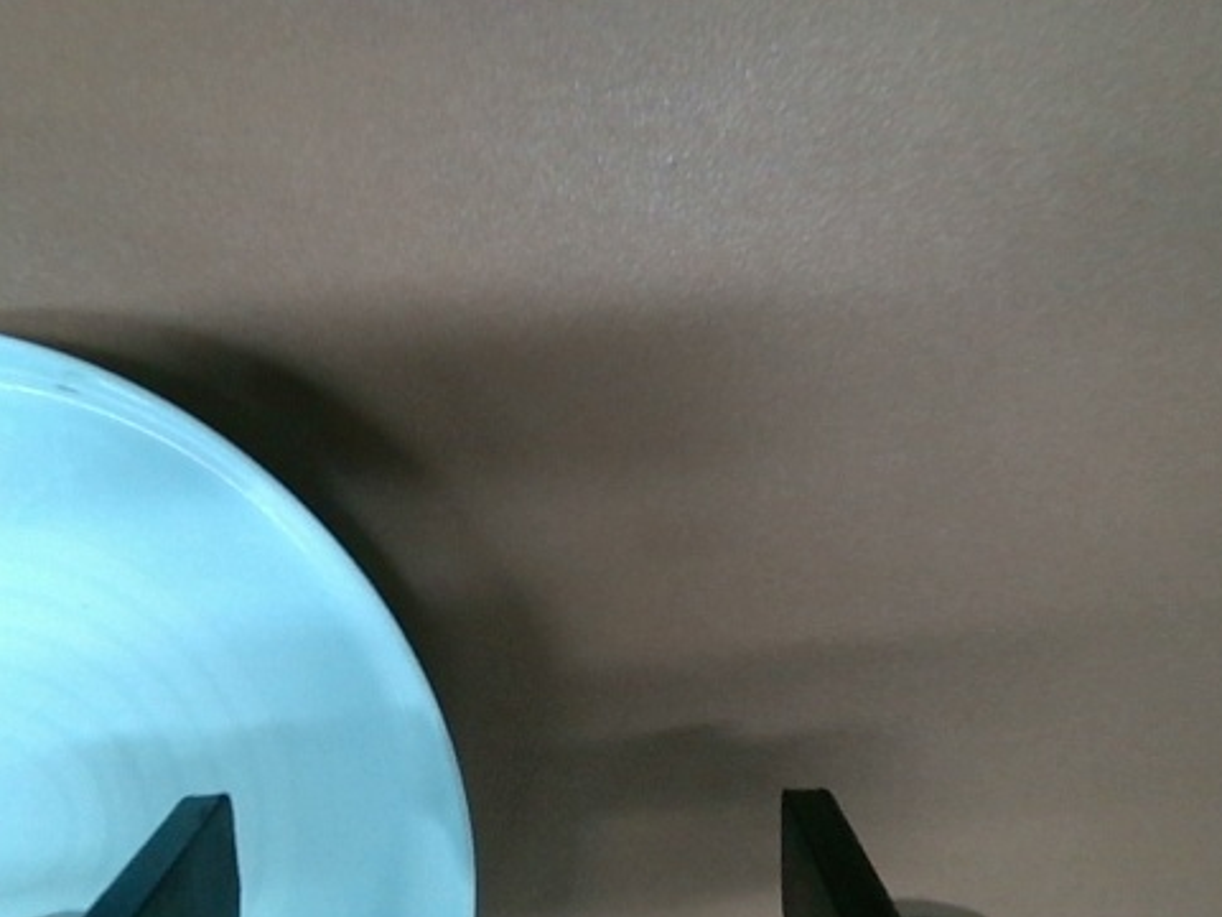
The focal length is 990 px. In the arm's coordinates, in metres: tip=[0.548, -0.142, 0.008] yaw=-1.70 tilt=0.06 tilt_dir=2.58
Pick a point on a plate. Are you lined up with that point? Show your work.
Plate: at (49, 617)
Where the gripper would land: (515, 774)
Error right in the image ≈ -0.081 m
Error up in the image ≈ 0.031 m
Image right, in the arm's axes = (cos(yaw), sin(yaw)) = (cos(-1.70), sin(-1.70)) = (-0.129, -0.992)
Image up, in the arm's axes = (-sin(yaw), cos(yaw)) = (0.992, -0.129)
Move = error right × image right + error up × image up = -0.081 × (-0.129, -0.992) + 0.031 × (0.992, -0.129) = (0.041, 0.076) m
Goal = tip + move = (0.548, -0.142) + (0.041, 0.076) = (0.589, -0.066) m
Distance to move = √(0.041² + 0.076²) = 0.086 m
Lined up (within 0.02 m)? 0.086 ≥ 0.02, so no
